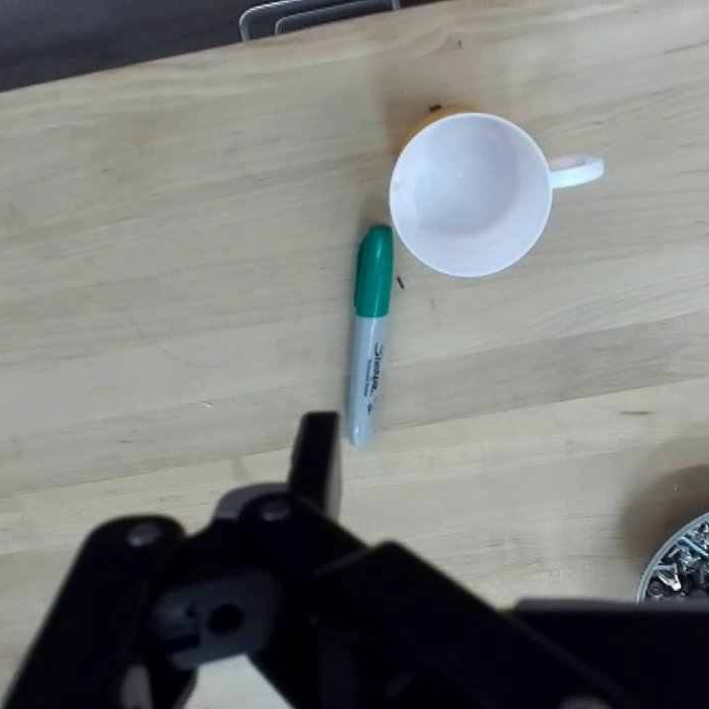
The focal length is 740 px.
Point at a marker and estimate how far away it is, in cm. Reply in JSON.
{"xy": [374, 273], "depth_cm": 41.0}
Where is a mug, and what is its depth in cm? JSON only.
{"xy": [476, 179], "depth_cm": 40.3}
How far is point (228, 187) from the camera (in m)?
0.408
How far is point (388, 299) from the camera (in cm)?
42.0
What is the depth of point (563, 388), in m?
0.457
